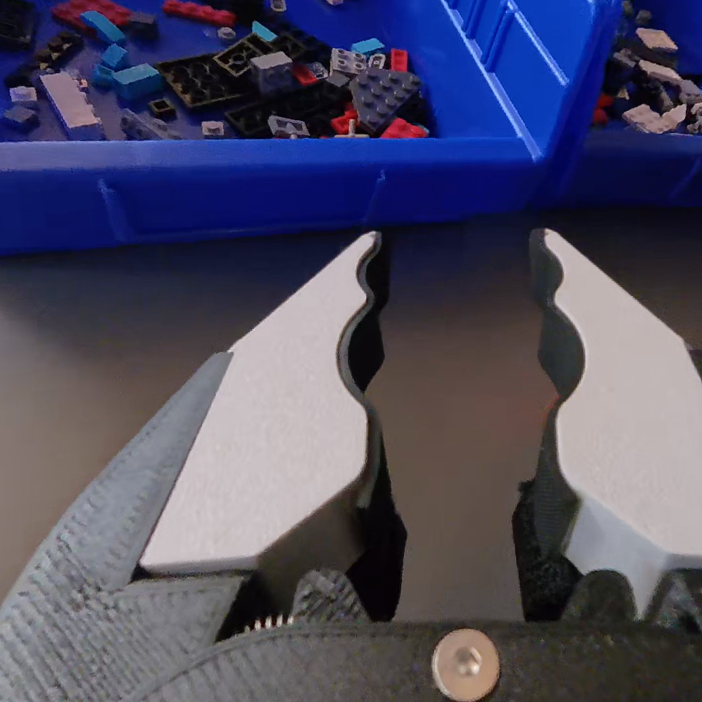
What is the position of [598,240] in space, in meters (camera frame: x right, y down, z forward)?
(0.120, -0.054, 0.240)

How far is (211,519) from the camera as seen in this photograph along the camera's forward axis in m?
0.075

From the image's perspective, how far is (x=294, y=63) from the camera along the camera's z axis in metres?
0.264

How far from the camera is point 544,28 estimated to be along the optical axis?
17.1 centimetres

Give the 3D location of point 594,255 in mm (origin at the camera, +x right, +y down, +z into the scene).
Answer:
(116, -46, 235)

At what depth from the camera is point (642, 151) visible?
0.194 m

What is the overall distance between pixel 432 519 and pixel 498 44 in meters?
0.176

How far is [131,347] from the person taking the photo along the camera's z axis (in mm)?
190

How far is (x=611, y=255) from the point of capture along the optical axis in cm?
23.6

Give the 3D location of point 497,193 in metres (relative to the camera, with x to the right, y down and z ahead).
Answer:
(0.056, -0.060, 0.193)

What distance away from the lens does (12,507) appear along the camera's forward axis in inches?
6.48

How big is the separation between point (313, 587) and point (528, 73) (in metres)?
0.187

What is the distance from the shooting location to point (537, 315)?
21.3 centimetres

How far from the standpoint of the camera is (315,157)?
16.9 centimetres
